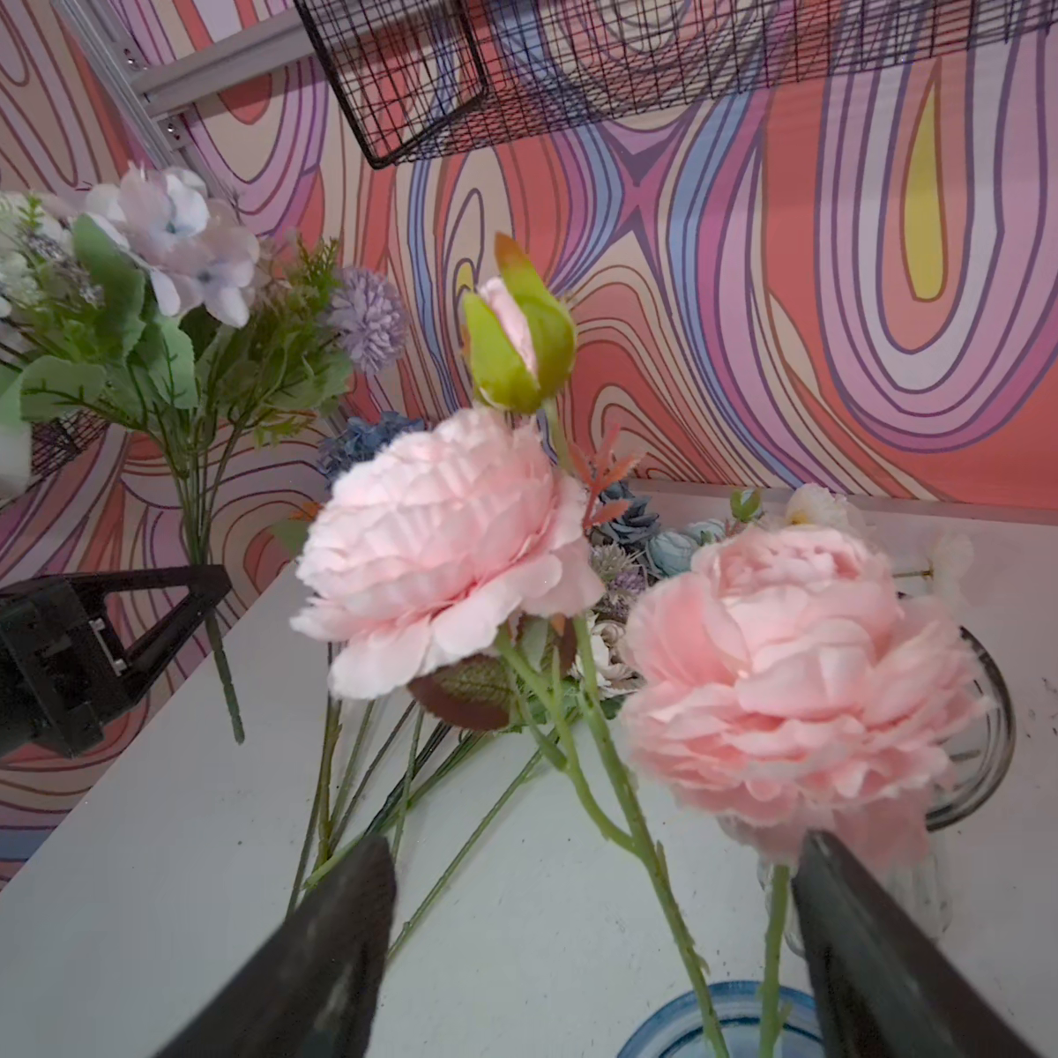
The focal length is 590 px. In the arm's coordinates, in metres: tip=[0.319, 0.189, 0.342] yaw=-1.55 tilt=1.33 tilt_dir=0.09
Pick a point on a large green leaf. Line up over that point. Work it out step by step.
Large green leaf: at (113, 270)
Going straight down, the gripper lands: below the picture
Error right in the picture ~ -0.182 m
Error up in the picture ~ 0.211 m
Picture right, in the arm's axes = (cos(yaw), sin(yaw)) = (cos(-1.55), sin(-1.55)) = (0.021, -1.000)
Picture up, in the arm's axes = (-sin(yaw), cos(yaw)) = (1.000, 0.021)
Move = error right * picture right + error up * picture up = -0.182 * (0.021, -1.000) + 0.211 * (1.000, 0.021) = (0.207, 0.186) m
New position = tip + move = (0.319, 0.189) + (0.207, 0.186) = (0.526, 0.375) m
Distance to move = sqrt(0.207**2 + 0.186**2) = 0.278 m
Lined up to begin with (within 0.02 m)? 0.278 >= 0.02, so no
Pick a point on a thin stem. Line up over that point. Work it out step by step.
Thin stem: at (495, 802)
Going straight down, the gripper lands: below the picture
Error right in the picture ~ -0.163 m
Error up in the picture ~ 0.180 m
Picture right, in the arm's axes = (cos(yaw), sin(yaw)) = (cos(-1.55), sin(-1.55)) = (0.021, -1.000)
Picture up, in the arm's axes = (-sin(yaw), cos(yaw)) = (1.000, 0.021)
Move = error right * picture right + error up * picture up = -0.163 * (0.021, -1.000) + 0.180 * (1.000, 0.021) = (0.177, 0.167) m
New position = tip + move = (0.319, 0.189) + (0.177, 0.167) = (0.496, 0.356) m
Distance to move = sqrt(0.177**2 + 0.167**2) = 0.243 m
Lined up to begin with (within 0.02 m)? 0.243 >= 0.02, so no
